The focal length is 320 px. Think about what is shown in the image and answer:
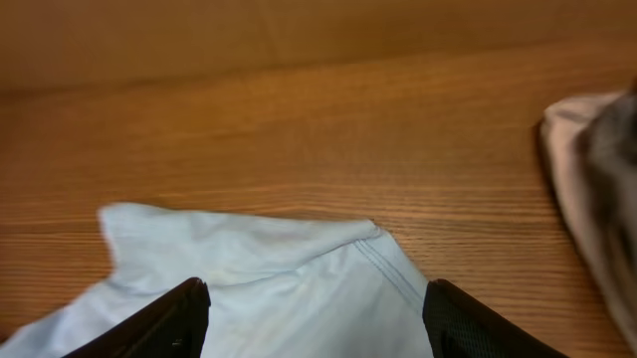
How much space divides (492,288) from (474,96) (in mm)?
158

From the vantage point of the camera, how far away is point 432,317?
9.0cm

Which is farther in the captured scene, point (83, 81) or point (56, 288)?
point (83, 81)

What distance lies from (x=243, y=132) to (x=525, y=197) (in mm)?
242

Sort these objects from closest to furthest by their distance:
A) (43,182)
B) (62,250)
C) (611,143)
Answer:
(611,143) → (62,250) → (43,182)

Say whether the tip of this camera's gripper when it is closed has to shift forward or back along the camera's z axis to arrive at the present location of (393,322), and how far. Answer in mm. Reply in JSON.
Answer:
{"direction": "forward", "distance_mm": 132}

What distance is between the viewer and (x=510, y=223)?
237 millimetres

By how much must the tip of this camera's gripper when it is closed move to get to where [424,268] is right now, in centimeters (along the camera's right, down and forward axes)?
(8.0, 3.2, 14.2)

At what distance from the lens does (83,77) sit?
348 millimetres

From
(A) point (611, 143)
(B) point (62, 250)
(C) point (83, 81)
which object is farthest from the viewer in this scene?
(C) point (83, 81)

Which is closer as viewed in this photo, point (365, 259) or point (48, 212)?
point (365, 259)

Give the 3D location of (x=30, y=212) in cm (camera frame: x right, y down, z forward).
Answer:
(-28.3, 3.4, 31.7)

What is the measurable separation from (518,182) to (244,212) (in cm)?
22.0

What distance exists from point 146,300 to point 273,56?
0.804 ft

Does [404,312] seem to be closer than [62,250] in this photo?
Yes

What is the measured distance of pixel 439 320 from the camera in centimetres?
8.5

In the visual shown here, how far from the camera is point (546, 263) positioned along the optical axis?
0.223 metres

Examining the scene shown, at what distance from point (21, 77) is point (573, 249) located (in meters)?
0.540

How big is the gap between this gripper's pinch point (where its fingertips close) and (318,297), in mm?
156

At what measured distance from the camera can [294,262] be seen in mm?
248

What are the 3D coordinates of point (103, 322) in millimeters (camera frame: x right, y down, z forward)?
(-169, 115, 254)

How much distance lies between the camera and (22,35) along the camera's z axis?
0.950ft

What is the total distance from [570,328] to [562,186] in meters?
0.093

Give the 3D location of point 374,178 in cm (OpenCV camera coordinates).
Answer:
(4.9, 0.1, 26.7)

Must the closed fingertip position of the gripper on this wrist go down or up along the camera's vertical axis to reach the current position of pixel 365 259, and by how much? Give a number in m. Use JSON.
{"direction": "down", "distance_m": 0.027}

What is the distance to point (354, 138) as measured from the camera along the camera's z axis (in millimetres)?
284

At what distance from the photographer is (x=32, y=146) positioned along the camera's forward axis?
0.349 m
